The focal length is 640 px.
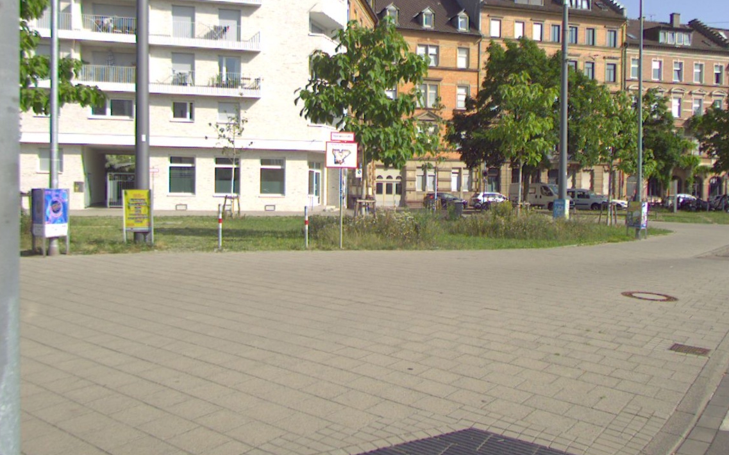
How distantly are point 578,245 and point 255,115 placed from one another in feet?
85.8

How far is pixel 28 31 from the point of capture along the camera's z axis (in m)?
2.43

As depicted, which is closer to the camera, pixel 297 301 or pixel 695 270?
pixel 297 301

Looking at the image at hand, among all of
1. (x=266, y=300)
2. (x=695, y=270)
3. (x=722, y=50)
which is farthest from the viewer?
(x=722, y=50)

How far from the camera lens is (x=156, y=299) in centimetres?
779

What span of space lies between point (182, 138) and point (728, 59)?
58469 millimetres

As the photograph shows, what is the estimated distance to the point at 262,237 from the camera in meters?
16.5

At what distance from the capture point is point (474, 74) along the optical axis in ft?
194

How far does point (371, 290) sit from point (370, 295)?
0.35 m

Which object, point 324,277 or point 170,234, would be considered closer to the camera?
point 324,277

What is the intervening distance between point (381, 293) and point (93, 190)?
124 ft

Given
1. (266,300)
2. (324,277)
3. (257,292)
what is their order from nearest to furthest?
(266,300) < (257,292) < (324,277)

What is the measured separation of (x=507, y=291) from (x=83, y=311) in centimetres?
561

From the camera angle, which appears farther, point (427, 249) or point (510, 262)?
point (427, 249)

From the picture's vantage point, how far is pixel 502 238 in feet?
61.3

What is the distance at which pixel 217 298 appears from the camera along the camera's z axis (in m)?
7.90

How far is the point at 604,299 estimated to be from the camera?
29.2ft

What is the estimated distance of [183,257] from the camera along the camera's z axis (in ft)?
38.9

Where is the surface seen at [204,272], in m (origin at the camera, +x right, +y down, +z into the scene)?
(-2.54, 0.69, 10.08)

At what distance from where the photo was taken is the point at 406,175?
5779cm

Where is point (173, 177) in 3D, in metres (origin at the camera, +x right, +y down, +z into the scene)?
(-11.71, -2.92, 38.57)

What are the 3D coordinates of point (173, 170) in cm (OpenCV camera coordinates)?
(-1171, -340, 3855)

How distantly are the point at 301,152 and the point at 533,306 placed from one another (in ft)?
109
